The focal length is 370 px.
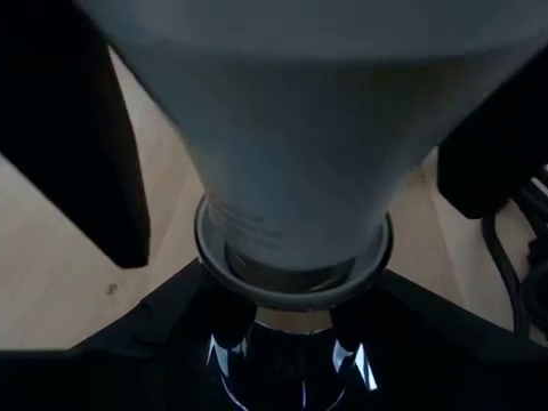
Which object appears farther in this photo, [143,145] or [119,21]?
[143,145]

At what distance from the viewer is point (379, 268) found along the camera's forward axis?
81 millimetres

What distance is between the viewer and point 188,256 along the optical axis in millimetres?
167

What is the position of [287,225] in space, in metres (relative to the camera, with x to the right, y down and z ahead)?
(0.002, 0.003, 0.065)

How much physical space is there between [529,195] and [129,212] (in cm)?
17.9

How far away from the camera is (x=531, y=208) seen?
0.171 m

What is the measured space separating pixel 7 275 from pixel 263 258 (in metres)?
0.153

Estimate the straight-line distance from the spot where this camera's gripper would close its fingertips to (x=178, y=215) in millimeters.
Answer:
93

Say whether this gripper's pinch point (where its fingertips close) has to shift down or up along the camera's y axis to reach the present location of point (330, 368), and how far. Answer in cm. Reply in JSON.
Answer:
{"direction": "down", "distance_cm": 2.5}

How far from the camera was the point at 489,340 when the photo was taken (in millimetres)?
63

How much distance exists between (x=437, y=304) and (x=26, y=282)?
169 millimetres

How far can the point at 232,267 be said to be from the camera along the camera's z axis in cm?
8.0

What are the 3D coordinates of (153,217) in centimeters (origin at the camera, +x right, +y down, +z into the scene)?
(-6.2, 0.6, 18.5)

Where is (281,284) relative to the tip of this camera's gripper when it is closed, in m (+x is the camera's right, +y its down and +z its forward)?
(-0.001, -0.003, -0.032)

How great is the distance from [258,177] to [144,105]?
0.242 m

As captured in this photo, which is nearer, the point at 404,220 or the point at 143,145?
the point at 404,220

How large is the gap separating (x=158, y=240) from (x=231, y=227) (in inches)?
4.43

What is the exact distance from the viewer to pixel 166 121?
0.816 ft

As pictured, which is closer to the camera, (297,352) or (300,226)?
(300,226)

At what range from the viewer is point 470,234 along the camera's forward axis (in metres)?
0.168

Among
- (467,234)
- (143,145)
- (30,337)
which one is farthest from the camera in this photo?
(143,145)

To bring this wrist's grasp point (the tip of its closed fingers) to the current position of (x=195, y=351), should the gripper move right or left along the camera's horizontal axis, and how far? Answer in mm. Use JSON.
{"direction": "left", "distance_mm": 19}

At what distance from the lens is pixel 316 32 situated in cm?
3.8

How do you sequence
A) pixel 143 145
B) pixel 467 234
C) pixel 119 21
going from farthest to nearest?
1. pixel 143 145
2. pixel 467 234
3. pixel 119 21

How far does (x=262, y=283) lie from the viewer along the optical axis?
79 millimetres

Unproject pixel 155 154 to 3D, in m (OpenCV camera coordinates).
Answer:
(-0.073, -0.031, 0.223)

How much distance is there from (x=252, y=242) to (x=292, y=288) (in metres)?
0.014
